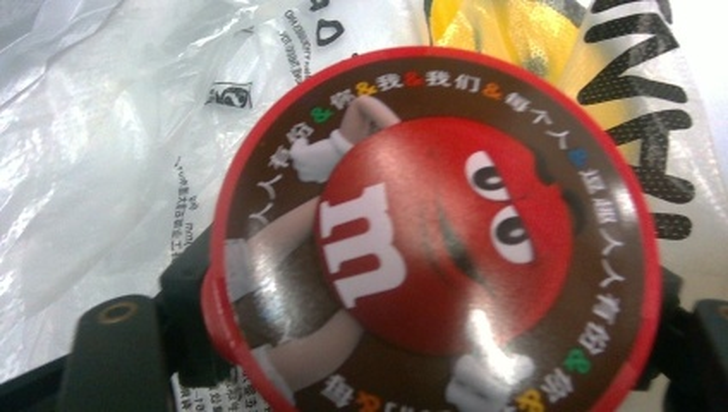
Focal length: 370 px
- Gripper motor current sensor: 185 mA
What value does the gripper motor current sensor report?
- The gripper motor current sensor reports 185 mA.
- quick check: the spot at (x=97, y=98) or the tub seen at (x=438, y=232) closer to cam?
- the tub seen at (x=438, y=232)
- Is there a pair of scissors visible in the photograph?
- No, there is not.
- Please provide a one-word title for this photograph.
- Candy
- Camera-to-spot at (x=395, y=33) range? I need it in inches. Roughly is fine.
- 6 inches
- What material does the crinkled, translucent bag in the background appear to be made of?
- Thin, clear plastic
